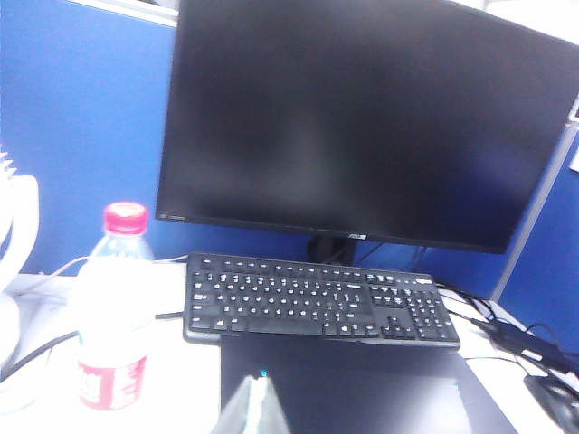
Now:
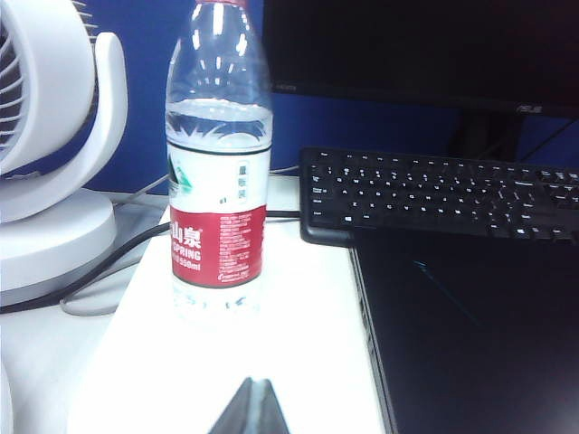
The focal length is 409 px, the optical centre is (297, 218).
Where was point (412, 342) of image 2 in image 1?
out of view
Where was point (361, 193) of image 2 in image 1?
[233, 298]
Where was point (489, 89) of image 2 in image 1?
[329, 223]
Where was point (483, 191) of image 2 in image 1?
[324, 294]
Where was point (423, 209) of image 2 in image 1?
[278, 311]
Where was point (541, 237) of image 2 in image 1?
[358, 333]
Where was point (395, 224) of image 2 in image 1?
[255, 327]
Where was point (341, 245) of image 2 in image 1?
[214, 344]
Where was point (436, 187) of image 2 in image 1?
[290, 291]
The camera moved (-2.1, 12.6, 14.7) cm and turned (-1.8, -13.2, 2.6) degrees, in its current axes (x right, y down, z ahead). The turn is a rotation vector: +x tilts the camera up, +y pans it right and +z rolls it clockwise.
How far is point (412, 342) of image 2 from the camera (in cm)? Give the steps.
Same point in image 1: out of view, so can't triangulate
Depth by eye ≈ 25.1 cm
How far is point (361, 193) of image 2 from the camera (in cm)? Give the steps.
Same point in image 1: (233, 298)
Lens distortion: small
Corrected for the turn = (233, 298) rotated by (1.8, 13.2, -2.6) degrees = (331, 285)
Shift in y = 285 − 193 = 92 px
Pixels from centre = 285 − 218 = 67 px
Depth = (focal length × move down − pixels from centre × move ahead) / shift = (409 × 12.6 − 67 × 14.7) / 92 = (5153.4 − 984.9) / 92 = 4168.5 / 92 = 45.3 cm
